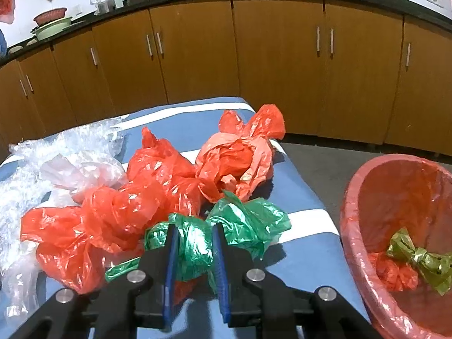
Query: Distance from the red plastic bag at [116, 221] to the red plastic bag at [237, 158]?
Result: 11.2 centimetres
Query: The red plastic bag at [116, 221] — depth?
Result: 14.3 centimetres
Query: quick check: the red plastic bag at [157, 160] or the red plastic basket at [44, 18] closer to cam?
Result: The red plastic bag
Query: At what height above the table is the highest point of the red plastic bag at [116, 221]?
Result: 7.5 centimetres
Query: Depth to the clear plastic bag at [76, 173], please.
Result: 18.1 centimetres
